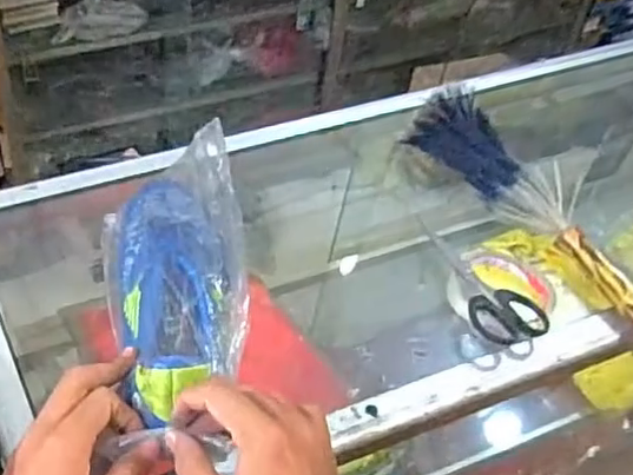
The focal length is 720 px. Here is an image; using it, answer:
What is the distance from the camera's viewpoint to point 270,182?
2.253 metres

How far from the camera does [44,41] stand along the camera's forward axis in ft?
5.740

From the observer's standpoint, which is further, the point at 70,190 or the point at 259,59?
the point at 259,59

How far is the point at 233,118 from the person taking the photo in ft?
7.515

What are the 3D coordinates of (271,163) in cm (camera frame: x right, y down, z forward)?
(-15.2, -21.8, 225.4)

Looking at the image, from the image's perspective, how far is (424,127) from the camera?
0.815 m

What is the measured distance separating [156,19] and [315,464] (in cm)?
171.8

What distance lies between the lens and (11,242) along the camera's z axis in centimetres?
209.6

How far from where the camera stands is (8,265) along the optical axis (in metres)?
2.085

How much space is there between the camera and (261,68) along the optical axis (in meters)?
2.179

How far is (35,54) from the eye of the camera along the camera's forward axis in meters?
1.757

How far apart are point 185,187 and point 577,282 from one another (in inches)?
13.94

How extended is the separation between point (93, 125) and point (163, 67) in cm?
24.8

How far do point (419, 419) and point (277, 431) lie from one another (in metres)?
0.214

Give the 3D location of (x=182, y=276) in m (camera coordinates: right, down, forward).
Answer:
(-0.094, 0.027, 0.490)

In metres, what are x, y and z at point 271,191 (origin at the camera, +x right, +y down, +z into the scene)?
(-0.153, -0.134, 2.265)

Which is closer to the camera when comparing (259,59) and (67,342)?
(67,342)

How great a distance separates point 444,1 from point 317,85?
0.477 m

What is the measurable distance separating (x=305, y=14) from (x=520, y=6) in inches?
33.36

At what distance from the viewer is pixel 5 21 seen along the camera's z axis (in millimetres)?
1686
